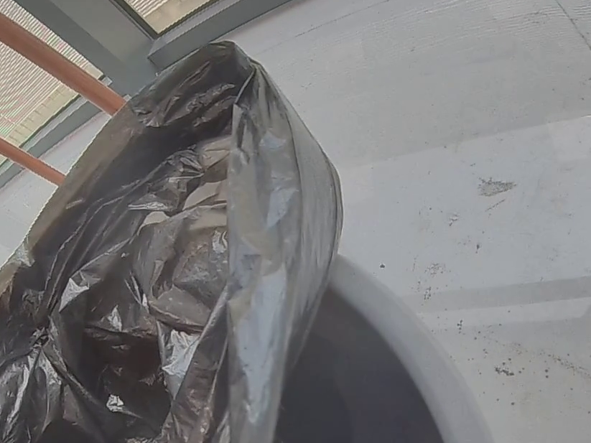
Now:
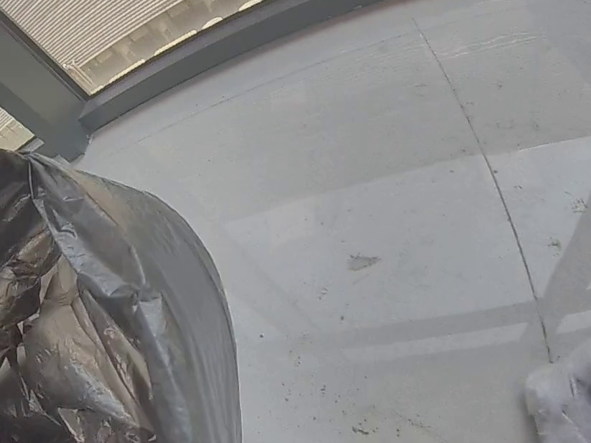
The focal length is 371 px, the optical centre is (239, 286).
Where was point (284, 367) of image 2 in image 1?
[412, 300]
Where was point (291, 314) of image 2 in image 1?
[417, 243]
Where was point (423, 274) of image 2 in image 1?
[564, 203]
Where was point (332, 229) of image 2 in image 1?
[458, 154]
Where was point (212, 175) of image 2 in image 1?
[310, 103]
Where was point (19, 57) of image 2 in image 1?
out of view
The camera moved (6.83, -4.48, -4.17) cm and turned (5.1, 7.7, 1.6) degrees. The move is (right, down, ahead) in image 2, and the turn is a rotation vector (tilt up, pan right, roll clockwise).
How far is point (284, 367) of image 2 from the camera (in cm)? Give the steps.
In image 1: (412, 300)
Lens distortion: too large to triangulate
Depth by eye ≈ 37.8 cm
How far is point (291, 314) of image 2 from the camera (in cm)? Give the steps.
In image 1: (417, 243)
Lens distortion: too large to triangulate
Depth by eye ≈ 39.9 cm
